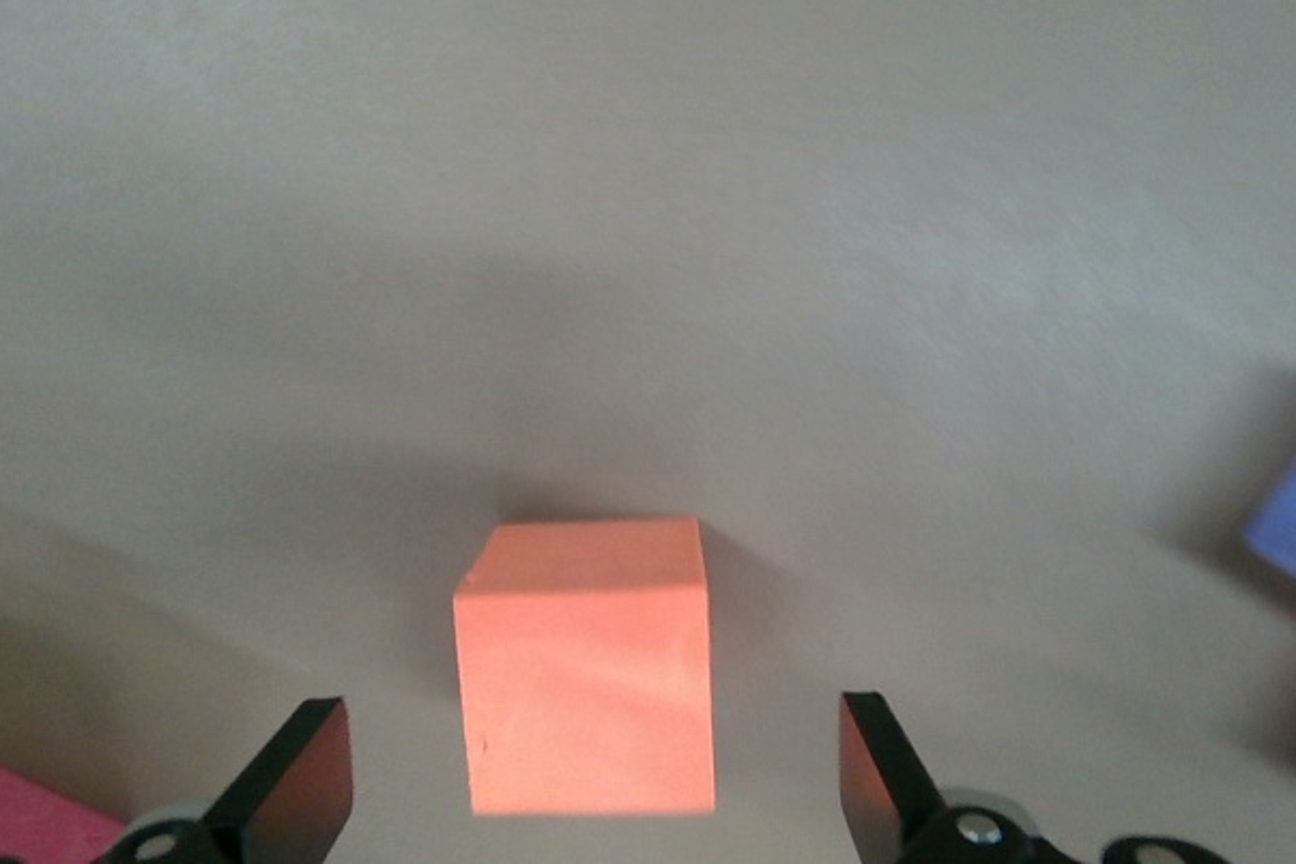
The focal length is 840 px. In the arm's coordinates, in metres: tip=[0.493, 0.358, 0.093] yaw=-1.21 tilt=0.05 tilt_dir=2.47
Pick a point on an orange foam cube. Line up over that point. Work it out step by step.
Orange foam cube: pixel (587, 663)
Going straight down, the gripper lands at: (611, 629)
Error right in the picture ≈ -0.005 m
Error up in the picture ≈ -0.009 m
Picture right, in the arm's axes = (cos(yaw), sin(yaw)) = (cos(-1.21), sin(-1.21)) = (0.353, -0.936)
Picture up, in the arm's axes = (-sin(yaw), cos(yaw)) = (0.936, 0.353)
Move = error right * picture right + error up * picture up = -0.005 * (0.353, -0.936) + (-0.009) * (0.936, 0.353) = (-0.010, 0.002) m
Goal = tip + move = (0.493, 0.358) + (-0.010, 0.002) = (0.483, 0.360) m
Distance to move = sqrt((-0.010)^2 + 0.002^2) = 0.010 m
Lined up already (within 0.02 m)? 0.010 < 0.02, so yes
